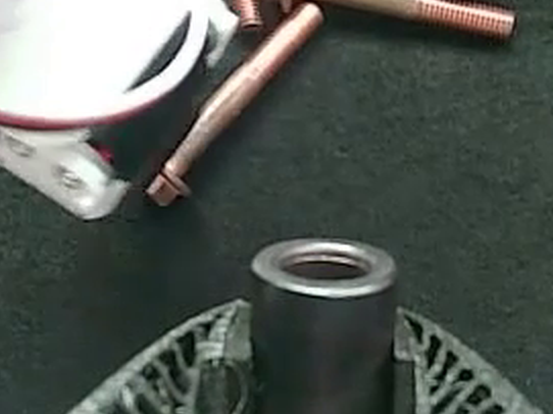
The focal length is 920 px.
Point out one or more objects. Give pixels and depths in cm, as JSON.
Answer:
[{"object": "dark sleeve", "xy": [323, 408], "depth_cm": 11.9}]

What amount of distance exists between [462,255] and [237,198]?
69mm

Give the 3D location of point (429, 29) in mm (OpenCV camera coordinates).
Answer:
(46, -53, 276)

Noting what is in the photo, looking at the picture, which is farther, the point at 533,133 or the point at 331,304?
the point at 533,133

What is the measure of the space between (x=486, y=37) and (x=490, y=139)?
3.1cm

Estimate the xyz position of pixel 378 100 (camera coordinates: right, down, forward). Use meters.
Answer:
(0.030, -0.032, 0.275)

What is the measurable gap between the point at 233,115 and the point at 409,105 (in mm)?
52

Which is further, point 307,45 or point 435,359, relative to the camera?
point 307,45

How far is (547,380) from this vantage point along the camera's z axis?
0.247 metres

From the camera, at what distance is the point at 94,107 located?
0.533 feet

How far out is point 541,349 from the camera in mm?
250

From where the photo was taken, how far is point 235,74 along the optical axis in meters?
0.276

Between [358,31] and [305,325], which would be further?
[358,31]

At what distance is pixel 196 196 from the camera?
28.1cm

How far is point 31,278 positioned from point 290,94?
96 mm

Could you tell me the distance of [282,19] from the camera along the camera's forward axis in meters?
0.282

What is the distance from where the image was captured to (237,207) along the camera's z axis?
278mm

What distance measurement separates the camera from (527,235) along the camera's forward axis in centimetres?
25.7
